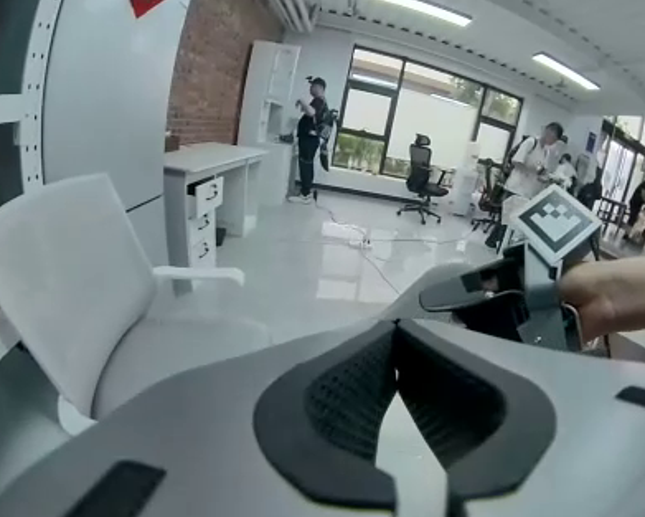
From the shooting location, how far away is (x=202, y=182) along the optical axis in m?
1.418

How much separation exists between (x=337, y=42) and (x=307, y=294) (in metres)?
3.823

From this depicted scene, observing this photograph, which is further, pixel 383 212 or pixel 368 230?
pixel 383 212

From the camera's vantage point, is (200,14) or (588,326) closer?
(588,326)

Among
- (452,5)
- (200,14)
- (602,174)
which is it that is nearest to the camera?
(200,14)

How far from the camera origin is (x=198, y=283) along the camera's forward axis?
5.385 ft

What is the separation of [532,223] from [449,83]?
15.359ft

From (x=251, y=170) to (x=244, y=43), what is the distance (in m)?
1.503

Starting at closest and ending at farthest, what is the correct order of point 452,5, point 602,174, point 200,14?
point 200,14
point 452,5
point 602,174

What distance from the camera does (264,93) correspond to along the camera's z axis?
245.0cm

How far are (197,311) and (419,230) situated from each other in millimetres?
2553

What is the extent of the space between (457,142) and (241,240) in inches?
155.21

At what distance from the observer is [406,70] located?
324.0 centimetres

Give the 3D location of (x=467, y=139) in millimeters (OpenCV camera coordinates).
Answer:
(2594, -2141, 3632)

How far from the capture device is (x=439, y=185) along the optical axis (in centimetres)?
329.9

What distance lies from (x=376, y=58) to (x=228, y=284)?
401.9 centimetres

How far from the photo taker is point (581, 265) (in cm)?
14.9

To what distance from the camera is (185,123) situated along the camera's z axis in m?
1.818

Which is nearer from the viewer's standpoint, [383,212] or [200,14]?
[200,14]

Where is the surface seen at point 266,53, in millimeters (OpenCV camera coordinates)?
(-762, -2173, 2228)

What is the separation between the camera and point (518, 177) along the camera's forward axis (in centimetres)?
192.0

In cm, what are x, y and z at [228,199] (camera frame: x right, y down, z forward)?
(-80.1, -46.9, 208.0)

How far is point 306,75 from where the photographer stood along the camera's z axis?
3.315 meters
